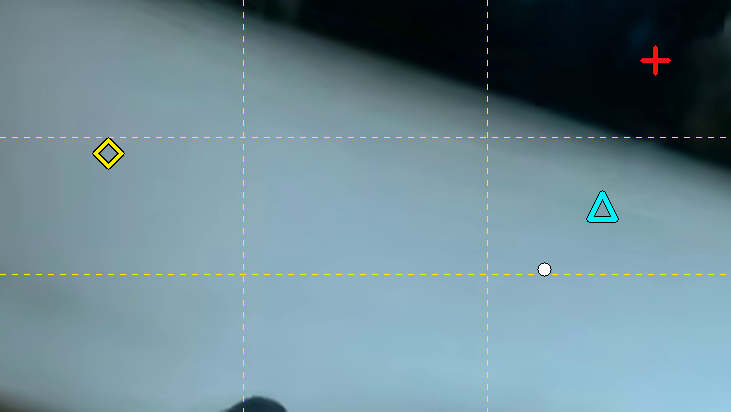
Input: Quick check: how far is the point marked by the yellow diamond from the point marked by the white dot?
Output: 13.5 inches
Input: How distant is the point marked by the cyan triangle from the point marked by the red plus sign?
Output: 4.5 inches
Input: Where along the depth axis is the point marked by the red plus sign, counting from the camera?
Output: 21.8 inches
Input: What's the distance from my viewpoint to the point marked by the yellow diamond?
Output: 20.5 inches
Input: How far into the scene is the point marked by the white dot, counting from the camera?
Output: 22.2 inches
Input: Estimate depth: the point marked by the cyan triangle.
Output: 21.4 inches
